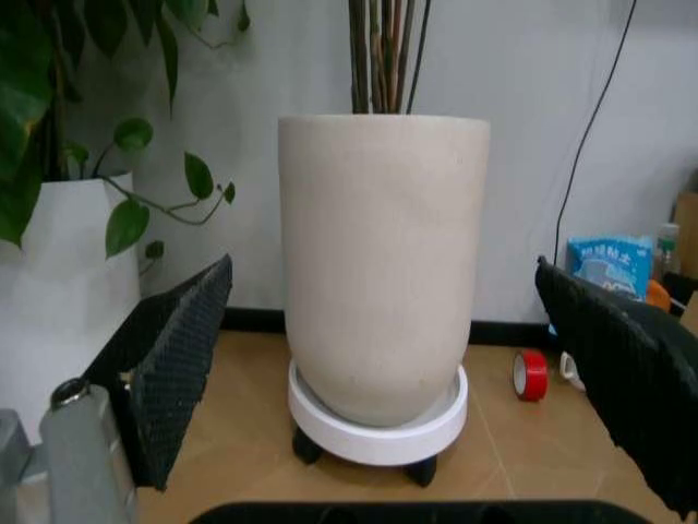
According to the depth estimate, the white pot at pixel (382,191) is 54 cm from the camera.
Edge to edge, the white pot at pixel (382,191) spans 35 cm.
